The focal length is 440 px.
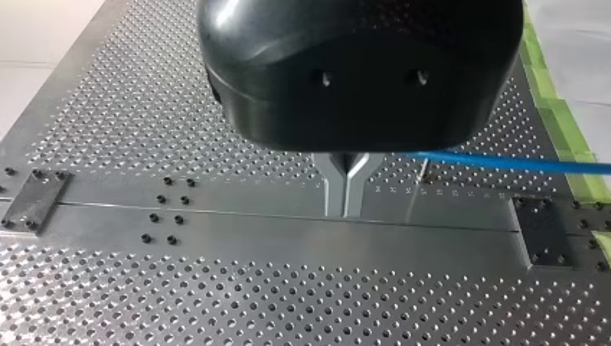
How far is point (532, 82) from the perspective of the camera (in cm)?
72.9

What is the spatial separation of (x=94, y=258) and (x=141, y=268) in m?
0.058

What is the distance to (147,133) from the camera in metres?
0.638

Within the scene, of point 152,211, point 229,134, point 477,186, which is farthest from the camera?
point 229,134

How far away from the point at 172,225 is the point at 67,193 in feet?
0.494

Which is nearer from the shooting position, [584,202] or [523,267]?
[523,267]

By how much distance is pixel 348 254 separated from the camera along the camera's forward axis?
20.11 inches

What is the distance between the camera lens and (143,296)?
18.62 inches

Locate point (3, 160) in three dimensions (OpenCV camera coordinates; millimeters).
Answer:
(-418, -35, 597)

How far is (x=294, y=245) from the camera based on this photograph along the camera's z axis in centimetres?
51.7

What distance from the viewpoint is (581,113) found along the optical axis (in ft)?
2.241

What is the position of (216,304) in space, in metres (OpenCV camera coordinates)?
(-0.101, 0.128, 0.473)

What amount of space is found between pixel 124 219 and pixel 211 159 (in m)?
0.138

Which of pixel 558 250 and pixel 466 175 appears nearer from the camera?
pixel 558 250

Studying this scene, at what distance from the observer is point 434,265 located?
50.3 cm

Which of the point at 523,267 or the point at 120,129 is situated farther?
the point at 120,129

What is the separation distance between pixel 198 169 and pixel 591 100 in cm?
62.7

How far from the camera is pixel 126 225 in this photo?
20.91 inches

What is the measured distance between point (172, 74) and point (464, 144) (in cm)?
48.0

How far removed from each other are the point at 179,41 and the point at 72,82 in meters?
0.195

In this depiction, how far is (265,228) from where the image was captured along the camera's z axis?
1.748ft

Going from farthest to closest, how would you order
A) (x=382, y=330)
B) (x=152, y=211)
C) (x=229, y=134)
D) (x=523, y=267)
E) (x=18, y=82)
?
(x=18, y=82), (x=229, y=134), (x=152, y=211), (x=523, y=267), (x=382, y=330)

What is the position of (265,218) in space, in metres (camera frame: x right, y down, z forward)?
(-0.055, 0.039, 0.542)
